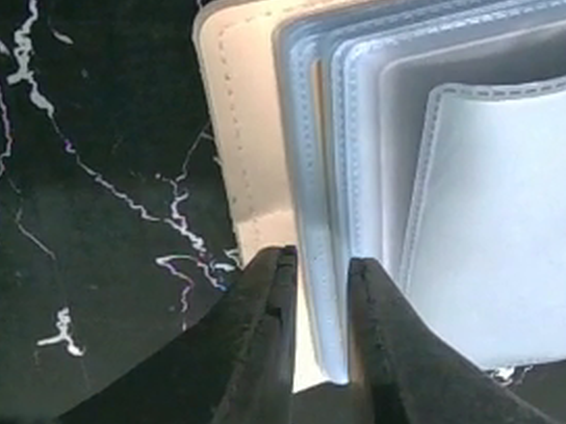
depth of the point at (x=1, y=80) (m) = 0.137
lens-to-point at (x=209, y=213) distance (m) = 0.167
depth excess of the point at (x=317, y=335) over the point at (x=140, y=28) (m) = 0.049
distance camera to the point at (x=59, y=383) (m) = 0.196
